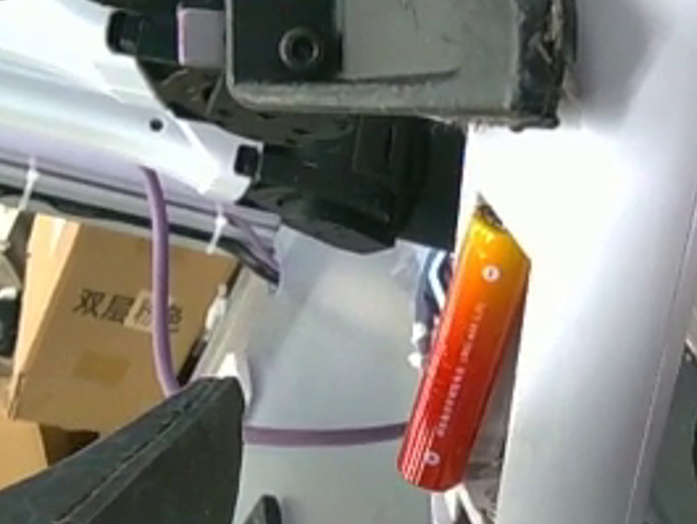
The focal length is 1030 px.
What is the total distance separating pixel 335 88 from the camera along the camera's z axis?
0.147m

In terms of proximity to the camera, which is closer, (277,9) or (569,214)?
(569,214)

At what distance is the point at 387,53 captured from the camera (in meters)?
0.139

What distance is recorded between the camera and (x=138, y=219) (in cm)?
79.4

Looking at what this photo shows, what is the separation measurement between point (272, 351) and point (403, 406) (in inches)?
9.61

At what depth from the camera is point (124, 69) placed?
1.072 ft

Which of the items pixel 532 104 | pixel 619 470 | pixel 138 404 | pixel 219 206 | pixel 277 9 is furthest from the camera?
pixel 138 404

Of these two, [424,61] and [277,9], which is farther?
[277,9]

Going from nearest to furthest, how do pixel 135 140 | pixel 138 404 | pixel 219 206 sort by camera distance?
1. pixel 135 140
2. pixel 219 206
3. pixel 138 404

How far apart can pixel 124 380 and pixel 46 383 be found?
7.0 centimetres

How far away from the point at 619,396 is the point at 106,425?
0.959 meters

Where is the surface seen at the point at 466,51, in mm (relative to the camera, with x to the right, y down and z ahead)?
(12, -22, 107)

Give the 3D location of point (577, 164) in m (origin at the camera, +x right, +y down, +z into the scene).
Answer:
(0.025, -0.011, 0.110)

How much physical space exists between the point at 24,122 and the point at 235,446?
328mm

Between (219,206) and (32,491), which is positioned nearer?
(32,491)

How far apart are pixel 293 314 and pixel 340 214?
34.7cm

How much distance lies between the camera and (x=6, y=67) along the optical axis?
415 mm

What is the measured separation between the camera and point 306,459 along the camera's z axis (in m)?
0.711

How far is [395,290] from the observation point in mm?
643

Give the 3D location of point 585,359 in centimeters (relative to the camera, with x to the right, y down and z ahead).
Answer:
(2.8, 1.1, 11.7)

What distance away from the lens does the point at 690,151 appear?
4.08 inches

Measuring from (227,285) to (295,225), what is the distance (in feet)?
1.642

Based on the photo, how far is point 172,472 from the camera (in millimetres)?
117
